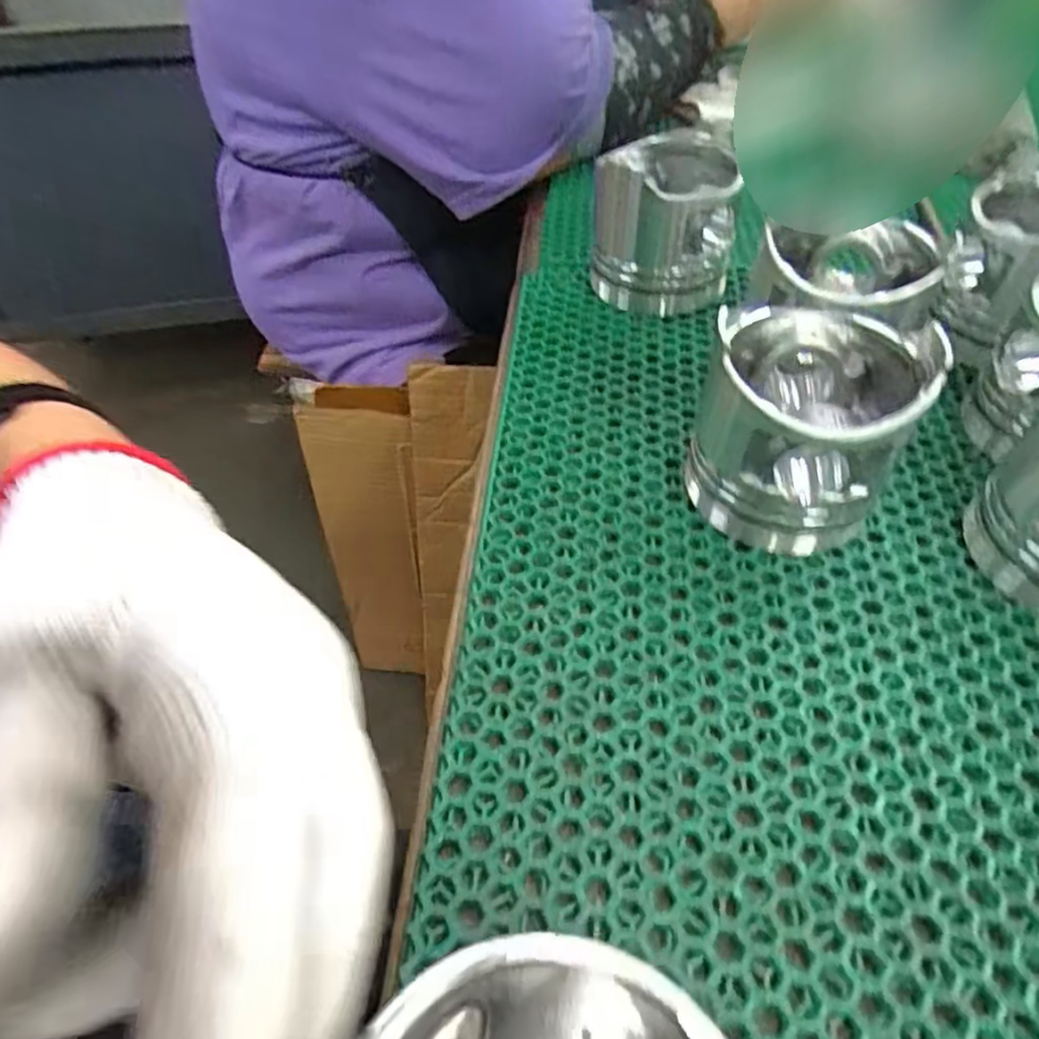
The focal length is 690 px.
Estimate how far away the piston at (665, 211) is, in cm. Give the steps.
Edges: (665, 131), (665, 318)
Actual span ≈ 12.2 cm
Apparent span = 318 − 131 = 187 px
Distance = focal length × actual span ÷ apparent span = 690 × 12.2 ÷ 187 = 45.0 cm
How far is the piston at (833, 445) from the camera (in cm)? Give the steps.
Edges: (697, 400), (938, 400)
Actual span ≈ 11.3 cm
Apparent span = 938 − 697 = 241 px
Distance = focal length × actual span ÷ apparent span = 690 × 11.3 ÷ 241 = 32.4 cm
